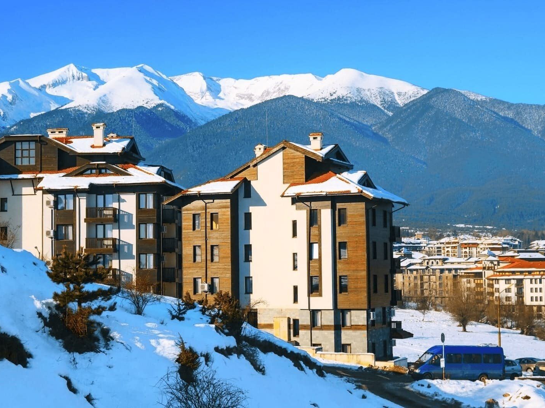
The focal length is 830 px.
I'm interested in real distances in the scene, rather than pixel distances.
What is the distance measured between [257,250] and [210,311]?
2925 centimetres

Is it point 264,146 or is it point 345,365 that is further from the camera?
point 264,146

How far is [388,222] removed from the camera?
2700 inches

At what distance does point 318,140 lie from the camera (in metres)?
70.5

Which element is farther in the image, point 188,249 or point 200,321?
point 188,249

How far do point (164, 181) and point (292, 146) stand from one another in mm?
11385

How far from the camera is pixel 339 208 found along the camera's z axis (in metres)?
64.4

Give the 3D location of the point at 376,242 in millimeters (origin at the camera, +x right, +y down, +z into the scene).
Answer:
(8217, 3095, 65514)

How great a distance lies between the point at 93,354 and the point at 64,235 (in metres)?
45.6

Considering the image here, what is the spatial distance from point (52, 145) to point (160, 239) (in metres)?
13.6

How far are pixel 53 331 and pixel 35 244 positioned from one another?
154 ft

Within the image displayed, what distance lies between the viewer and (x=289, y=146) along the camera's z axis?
6768cm

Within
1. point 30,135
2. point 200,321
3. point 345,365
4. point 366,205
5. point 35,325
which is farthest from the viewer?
point 30,135

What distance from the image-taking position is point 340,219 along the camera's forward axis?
2541 inches

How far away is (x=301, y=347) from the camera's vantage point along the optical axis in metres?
57.1

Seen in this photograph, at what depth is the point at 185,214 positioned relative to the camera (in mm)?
68232

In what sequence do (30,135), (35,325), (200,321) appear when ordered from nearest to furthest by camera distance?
(35,325), (200,321), (30,135)

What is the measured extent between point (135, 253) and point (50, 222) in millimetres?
8213

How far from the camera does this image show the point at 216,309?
39329mm

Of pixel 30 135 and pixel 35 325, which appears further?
pixel 30 135

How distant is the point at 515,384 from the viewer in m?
44.5

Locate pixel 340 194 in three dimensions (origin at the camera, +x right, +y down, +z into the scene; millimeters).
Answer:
(5163, -750, 63220)

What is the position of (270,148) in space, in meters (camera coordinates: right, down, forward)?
(-0.15, -4.88, 72.13)
